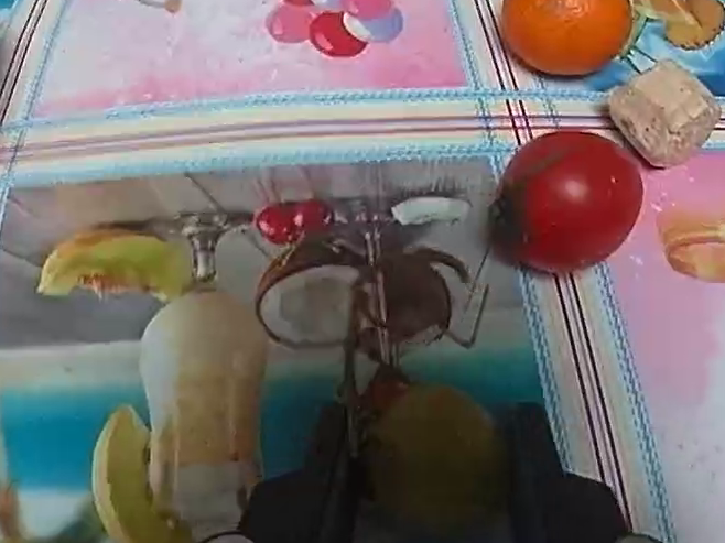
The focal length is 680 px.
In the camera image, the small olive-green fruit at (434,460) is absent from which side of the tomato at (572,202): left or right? right
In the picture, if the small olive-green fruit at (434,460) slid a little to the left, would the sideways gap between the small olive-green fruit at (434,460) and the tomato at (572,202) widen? yes
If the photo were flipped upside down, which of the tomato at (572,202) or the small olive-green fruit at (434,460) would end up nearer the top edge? the small olive-green fruit
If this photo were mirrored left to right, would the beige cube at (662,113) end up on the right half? no
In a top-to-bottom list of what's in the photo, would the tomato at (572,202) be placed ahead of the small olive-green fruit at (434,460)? yes
